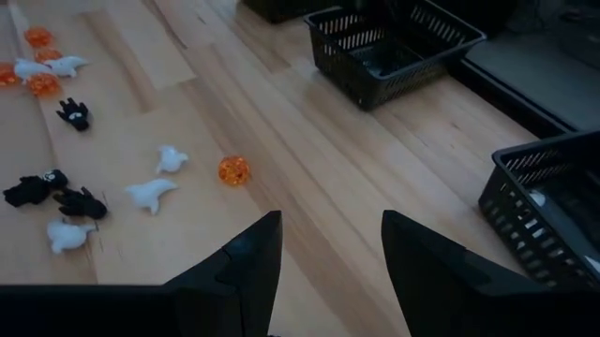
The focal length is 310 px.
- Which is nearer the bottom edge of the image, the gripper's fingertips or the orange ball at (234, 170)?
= The gripper's fingertips.
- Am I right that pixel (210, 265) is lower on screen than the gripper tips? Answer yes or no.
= Yes.
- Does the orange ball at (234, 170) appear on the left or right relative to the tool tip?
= left
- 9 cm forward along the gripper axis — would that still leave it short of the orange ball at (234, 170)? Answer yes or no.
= Yes.
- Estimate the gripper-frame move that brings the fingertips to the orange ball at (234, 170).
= Left 6.4 cm; down 3.0 cm; forward 12.8 cm.
